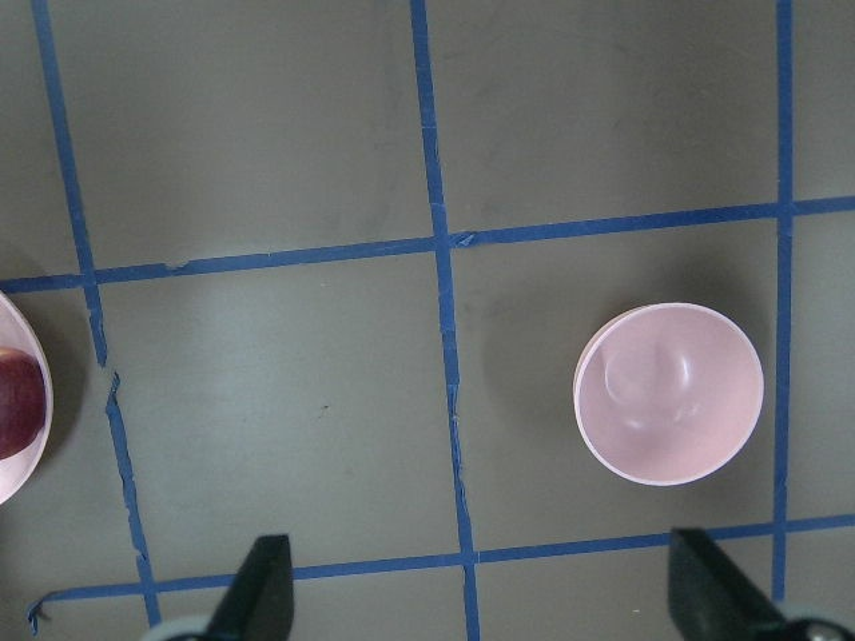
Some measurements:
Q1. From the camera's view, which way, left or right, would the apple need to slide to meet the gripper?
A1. right

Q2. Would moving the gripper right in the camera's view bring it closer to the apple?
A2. no

